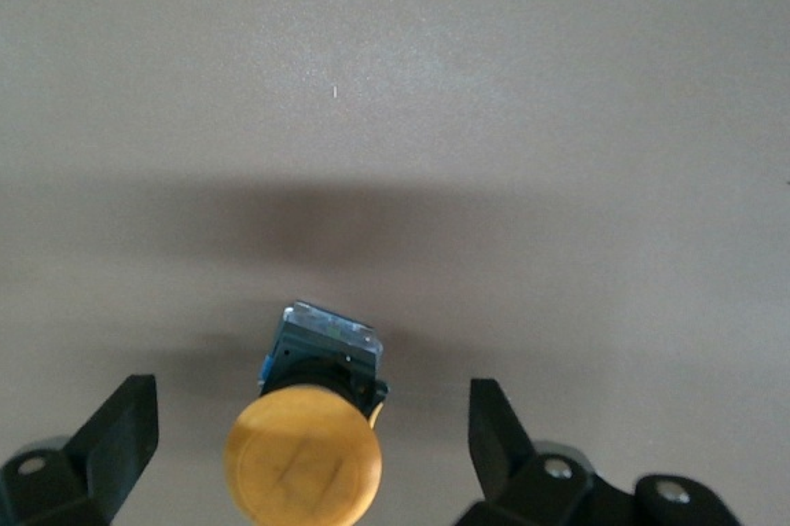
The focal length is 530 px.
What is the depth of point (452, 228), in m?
0.199
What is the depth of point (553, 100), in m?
0.194
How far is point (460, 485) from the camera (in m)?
0.210
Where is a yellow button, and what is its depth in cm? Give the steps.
Location: (302, 451)
Edge pixels: (224, 455), (379, 455)
Size in the image = 379 − 224 = 155 px
Real size ≈ 3.8 cm
Depth = focal length × real size / size in the image = 530 × 3.8 / 155 = 13.0 cm
